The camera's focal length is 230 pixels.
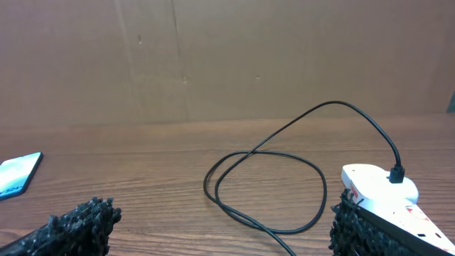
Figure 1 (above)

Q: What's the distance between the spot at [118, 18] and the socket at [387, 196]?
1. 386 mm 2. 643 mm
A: 2
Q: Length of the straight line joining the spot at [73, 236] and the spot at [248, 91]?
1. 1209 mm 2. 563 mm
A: 2
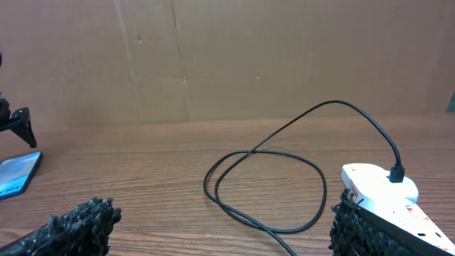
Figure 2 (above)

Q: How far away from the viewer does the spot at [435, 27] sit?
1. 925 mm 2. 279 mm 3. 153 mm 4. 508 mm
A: 4
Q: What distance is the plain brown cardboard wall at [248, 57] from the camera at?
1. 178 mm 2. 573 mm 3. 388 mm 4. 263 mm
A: 2
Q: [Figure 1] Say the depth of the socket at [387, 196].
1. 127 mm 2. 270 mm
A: 2
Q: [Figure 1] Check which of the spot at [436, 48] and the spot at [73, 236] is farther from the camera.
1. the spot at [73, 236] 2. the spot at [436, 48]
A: 2
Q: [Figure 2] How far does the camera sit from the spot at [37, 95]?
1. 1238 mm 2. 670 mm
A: 2
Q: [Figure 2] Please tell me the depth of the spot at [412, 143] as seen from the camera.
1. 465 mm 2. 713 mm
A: 1
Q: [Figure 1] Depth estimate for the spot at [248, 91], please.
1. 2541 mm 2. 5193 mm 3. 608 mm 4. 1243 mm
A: 3
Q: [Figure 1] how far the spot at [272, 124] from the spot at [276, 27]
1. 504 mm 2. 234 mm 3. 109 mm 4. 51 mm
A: 2
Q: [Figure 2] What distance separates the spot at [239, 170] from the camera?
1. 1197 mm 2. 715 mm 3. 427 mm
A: 3
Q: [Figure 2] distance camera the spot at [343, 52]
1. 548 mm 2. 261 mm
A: 1
